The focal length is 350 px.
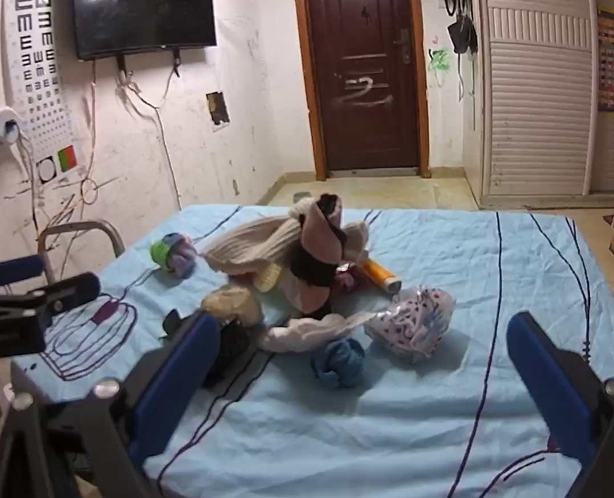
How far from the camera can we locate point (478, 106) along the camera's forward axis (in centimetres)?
174.0

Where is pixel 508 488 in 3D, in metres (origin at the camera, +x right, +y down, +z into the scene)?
(0.101, 0.136, 0.134)

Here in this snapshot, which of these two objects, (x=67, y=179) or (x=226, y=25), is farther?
(x=226, y=25)

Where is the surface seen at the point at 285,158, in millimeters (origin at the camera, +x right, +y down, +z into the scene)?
(-183, -736, 2822)

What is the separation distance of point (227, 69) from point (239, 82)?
171mm

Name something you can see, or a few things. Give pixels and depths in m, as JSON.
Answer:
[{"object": "orange tube", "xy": [382, 277], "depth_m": 0.312}, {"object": "patterned bag", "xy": [413, 323], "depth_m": 0.236}, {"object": "white wad", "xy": [310, 328], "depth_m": 0.225}, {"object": "blue cloth ball", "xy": [339, 362], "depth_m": 0.217}]

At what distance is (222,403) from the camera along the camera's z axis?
0.226 metres

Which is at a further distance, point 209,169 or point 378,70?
point 378,70

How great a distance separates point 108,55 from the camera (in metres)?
0.998

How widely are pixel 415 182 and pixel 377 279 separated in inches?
93.29

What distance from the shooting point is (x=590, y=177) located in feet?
5.483

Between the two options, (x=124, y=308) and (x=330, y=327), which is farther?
(x=124, y=308)

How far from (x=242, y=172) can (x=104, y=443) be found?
7.360 feet

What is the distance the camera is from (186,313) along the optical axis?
0.326m

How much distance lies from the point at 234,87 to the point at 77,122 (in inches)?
49.63

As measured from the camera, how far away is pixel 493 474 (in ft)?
0.476

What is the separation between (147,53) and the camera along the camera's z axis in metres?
1.235

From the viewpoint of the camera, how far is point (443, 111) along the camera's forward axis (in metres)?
2.297
